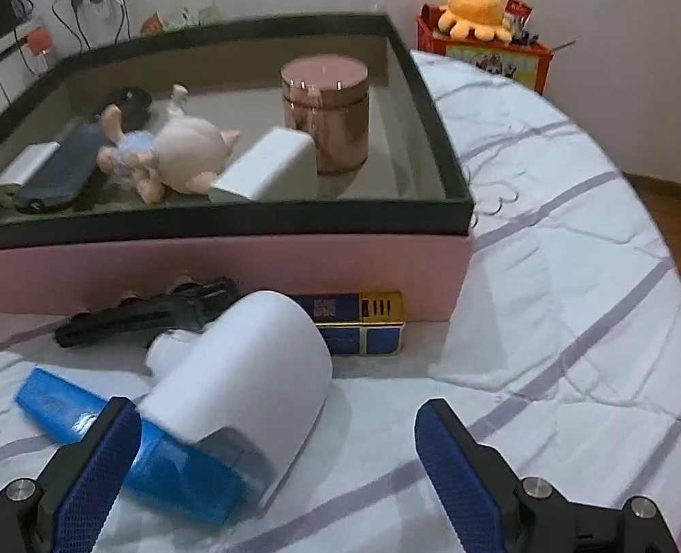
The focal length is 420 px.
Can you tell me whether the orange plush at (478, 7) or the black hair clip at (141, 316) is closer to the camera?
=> Should be the black hair clip.
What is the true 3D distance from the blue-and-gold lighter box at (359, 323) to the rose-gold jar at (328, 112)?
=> I get 10.8cm.
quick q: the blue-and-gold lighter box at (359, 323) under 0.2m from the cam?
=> yes
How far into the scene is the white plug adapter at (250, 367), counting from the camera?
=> Looks like 10.5cm.
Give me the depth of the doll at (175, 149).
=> Roughly 18.9cm from the viewpoint.
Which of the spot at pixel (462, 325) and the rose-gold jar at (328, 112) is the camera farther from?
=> Probably the rose-gold jar at (328, 112).
